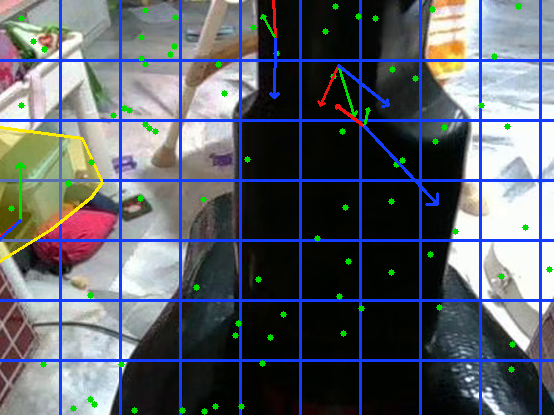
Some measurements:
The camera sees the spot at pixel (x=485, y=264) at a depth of 103.7cm.
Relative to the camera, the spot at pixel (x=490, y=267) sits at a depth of 101.1cm.
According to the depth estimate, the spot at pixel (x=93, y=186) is 123.6cm from the camera.
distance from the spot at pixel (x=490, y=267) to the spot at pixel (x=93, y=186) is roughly 90.2cm
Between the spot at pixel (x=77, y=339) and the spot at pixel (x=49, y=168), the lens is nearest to the spot at pixel (x=77, y=339).
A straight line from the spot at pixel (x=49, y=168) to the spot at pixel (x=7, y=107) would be 26.5cm long.
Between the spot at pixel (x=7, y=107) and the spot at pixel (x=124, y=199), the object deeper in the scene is the spot at pixel (x=124, y=199).
